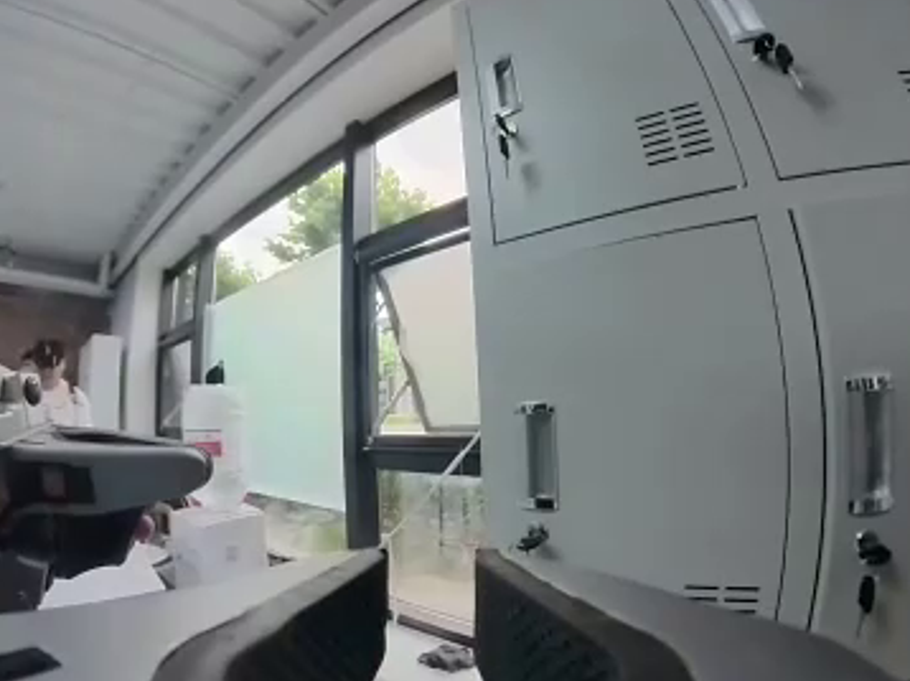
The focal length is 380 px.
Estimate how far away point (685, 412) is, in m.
0.29
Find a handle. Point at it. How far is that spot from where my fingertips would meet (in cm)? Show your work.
Where the fingertips would meet: at (400, 544), depth: about 10.7 cm
Handle: at (540, 456), depth: about 37.1 cm
Ahead = object depth - fingertip depth = 37.1 - 10.7 = 26.4 cm
Right of the fingertips: about 12.3 cm
Down from the fingertips: about 3.9 cm
Straight-line distance = sqrt(ahead^2 + right^2 + down^2) = sqrt(26.4^2 + 12.3^2 + 3.9^2) = 29.4 cm
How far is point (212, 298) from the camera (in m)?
2.67
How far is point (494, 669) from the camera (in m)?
0.09
